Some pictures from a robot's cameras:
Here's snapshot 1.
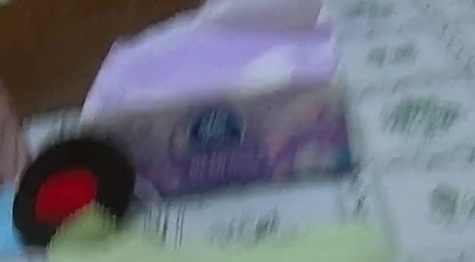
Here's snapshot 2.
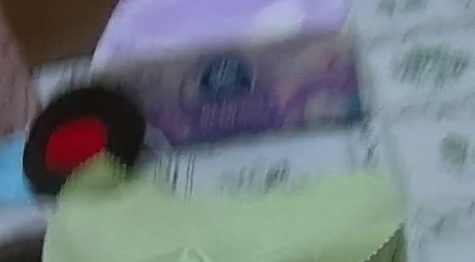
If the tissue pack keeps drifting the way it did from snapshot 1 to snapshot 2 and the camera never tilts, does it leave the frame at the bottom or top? top
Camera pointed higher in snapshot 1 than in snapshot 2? yes
